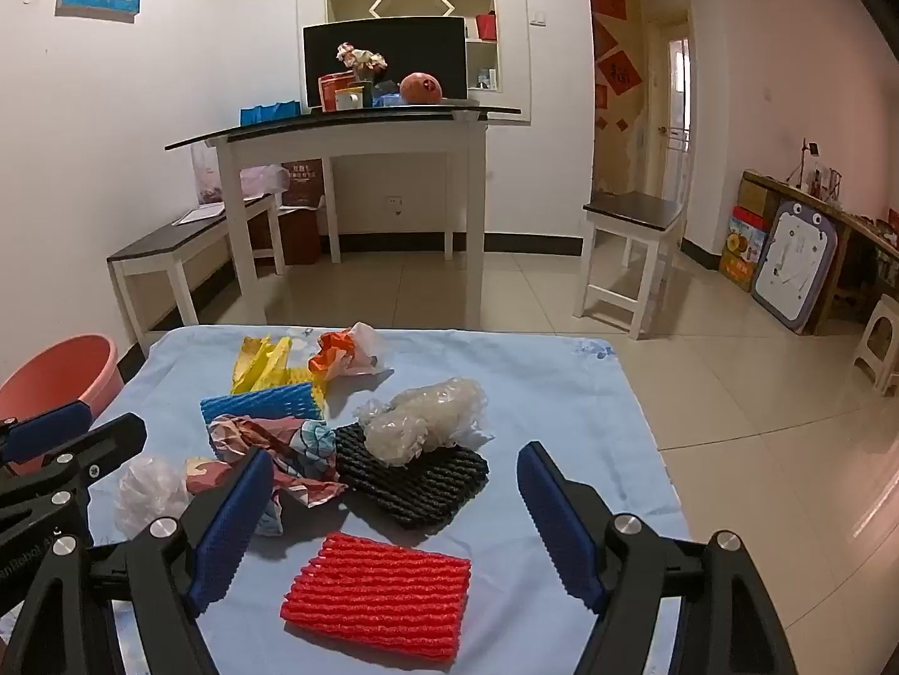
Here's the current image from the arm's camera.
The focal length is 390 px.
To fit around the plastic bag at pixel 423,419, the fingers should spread 4.2 cm.
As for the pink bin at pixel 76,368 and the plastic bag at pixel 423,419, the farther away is the pink bin.
